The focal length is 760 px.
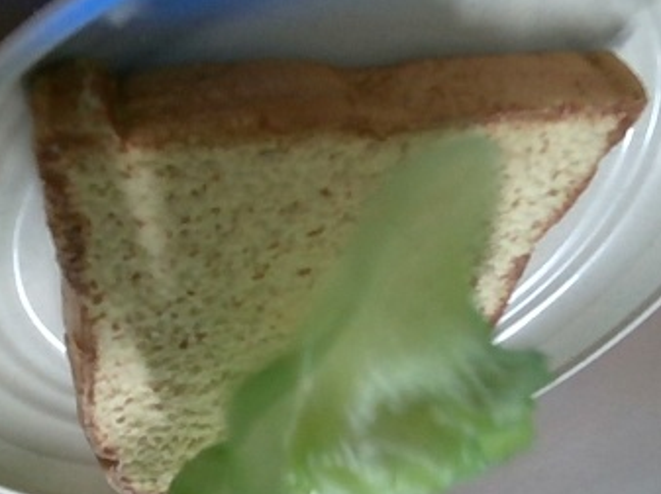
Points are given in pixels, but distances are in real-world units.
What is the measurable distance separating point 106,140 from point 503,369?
0.271 ft

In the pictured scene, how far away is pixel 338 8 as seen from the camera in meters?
0.13

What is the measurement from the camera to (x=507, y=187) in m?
0.16

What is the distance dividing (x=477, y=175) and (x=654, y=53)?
0.04m

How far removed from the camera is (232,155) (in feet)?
0.41

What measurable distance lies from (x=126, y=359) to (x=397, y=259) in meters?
0.06

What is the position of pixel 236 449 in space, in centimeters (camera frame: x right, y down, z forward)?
(-1.7, 3.7, 13.4)

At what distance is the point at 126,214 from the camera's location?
0.416 feet

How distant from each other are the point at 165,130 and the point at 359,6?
39mm

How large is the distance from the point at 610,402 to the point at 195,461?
0.892 ft

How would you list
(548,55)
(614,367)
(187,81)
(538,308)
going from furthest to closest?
(614,367) > (538,308) > (548,55) > (187,81)

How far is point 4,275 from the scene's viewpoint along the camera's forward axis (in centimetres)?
15.0

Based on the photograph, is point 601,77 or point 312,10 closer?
point 312,10

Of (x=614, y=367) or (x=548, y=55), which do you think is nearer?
(x=548, y=55)

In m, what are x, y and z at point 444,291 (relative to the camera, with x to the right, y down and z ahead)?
(0.020, 0.008, 0.140)

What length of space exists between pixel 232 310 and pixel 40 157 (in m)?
0.06

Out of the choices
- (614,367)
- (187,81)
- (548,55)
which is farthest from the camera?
(614,367)

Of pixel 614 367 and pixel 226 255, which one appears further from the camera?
pixel 614 367

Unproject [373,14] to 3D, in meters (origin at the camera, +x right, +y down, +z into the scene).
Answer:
(0.007, -0.039, 0.134)

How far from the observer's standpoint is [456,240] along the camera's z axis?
14.2 centimetres

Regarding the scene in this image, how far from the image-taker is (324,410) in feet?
0.44

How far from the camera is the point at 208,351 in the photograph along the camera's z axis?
166mm

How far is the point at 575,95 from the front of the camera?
15.2cm
